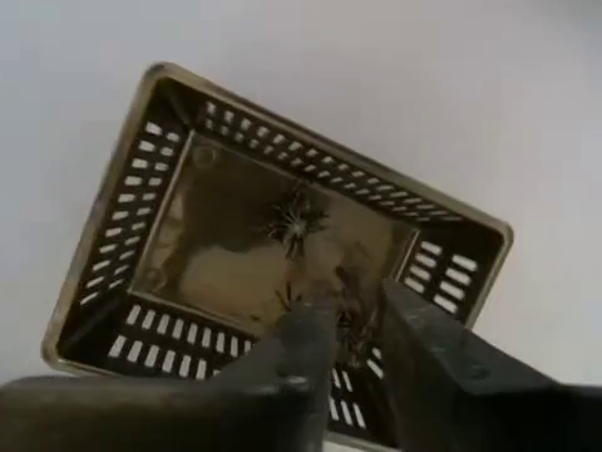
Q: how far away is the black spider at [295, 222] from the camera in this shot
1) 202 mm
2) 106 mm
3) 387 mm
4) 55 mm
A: 1
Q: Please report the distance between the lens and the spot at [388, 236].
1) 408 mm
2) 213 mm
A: 2
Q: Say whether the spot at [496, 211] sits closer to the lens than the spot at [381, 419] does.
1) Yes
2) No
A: 2
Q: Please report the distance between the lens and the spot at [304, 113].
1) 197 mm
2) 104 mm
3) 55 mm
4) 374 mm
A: 1
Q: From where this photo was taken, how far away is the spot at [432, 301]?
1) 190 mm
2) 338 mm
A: 1
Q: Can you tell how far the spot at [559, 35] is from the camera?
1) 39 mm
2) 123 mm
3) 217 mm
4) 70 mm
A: 3
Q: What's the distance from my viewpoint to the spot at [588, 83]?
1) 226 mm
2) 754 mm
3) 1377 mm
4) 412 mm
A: 1
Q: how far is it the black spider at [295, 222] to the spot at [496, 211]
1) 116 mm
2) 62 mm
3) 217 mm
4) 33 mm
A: 1
